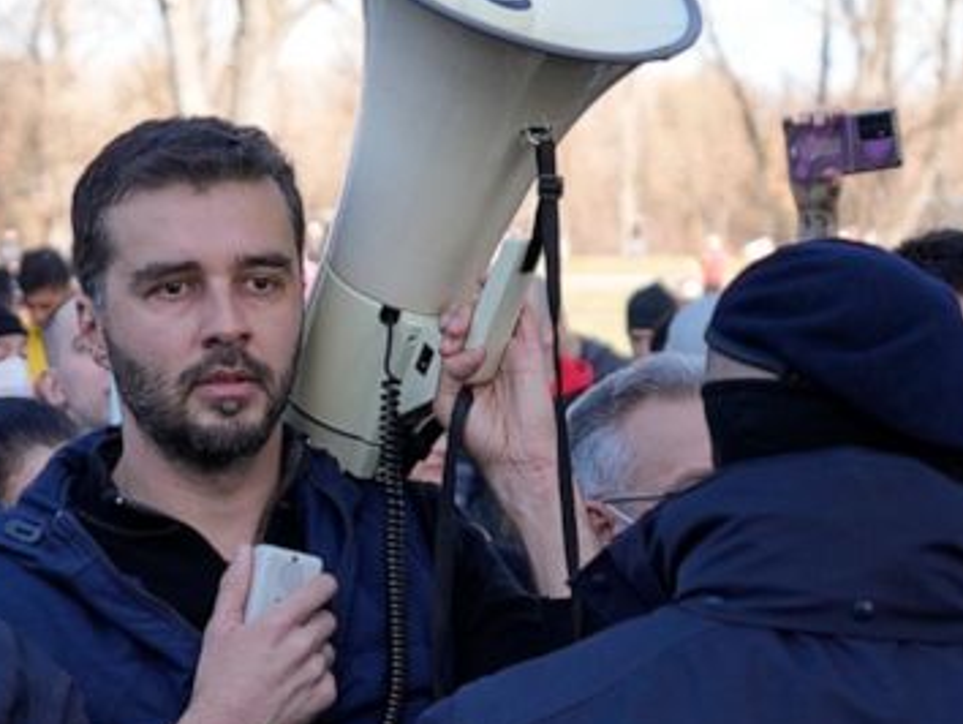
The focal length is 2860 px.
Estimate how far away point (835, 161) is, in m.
4.74
